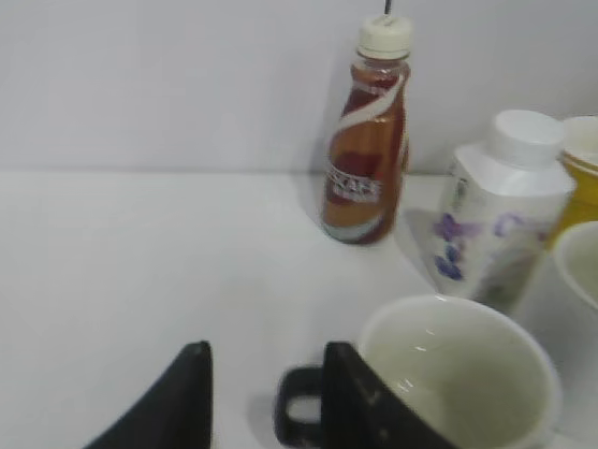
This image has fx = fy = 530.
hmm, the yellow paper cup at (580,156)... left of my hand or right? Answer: right
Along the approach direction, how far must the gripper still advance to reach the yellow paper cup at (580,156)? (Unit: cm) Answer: 26.7 cm
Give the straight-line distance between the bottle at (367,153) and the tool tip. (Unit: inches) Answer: 10.2 in
